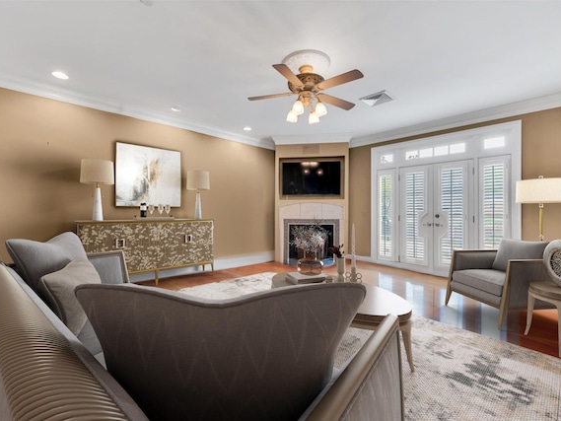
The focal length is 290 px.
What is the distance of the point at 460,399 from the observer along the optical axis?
1693mm

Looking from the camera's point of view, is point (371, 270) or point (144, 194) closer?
point (144, 194)

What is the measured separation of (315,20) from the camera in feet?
7.44

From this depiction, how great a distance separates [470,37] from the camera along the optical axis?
2523mm

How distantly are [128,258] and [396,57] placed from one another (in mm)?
3844

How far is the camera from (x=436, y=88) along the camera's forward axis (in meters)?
3.56

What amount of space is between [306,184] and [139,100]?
335cm

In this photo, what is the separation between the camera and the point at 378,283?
4.34 m

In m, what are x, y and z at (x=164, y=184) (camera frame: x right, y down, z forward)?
(-1.85, -0.40, 4.55)

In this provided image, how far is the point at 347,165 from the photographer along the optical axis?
588cm

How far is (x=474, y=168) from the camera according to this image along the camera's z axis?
14.8ft

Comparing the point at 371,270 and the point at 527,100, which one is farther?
the point at 371,270

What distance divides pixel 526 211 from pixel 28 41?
6.01 m

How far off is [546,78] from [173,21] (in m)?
3.95

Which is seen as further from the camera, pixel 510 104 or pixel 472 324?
pixel 510 104

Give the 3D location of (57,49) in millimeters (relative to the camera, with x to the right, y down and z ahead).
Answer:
(-2094, -1508, 2674)

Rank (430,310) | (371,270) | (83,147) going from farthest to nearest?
(371,270) > (83,147) > (430,310)

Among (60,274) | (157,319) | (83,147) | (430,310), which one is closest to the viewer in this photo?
(157,319)

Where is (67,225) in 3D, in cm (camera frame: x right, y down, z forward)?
(-274, 19, 367)

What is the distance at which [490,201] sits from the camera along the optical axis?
433 cm

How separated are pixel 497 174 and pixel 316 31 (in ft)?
11.6

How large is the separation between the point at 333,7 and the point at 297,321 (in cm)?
236

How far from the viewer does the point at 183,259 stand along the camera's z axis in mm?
4327
